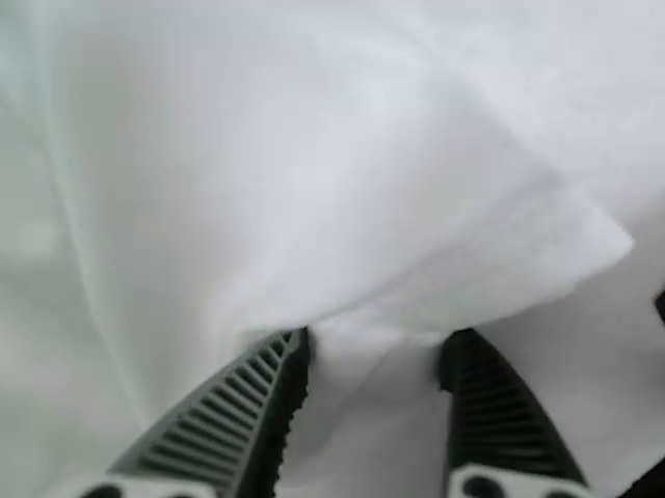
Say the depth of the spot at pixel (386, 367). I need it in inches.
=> It's 5.0 in away.
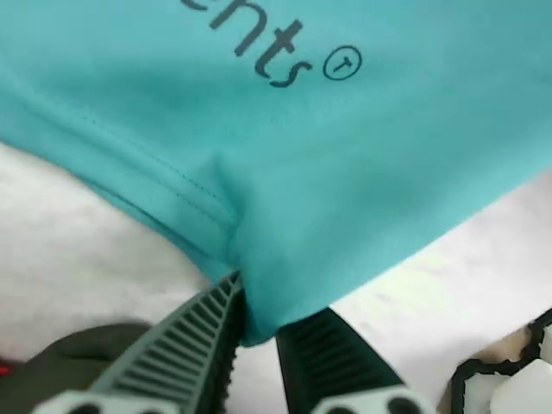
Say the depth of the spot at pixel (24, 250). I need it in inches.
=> It's 5.6 in away.
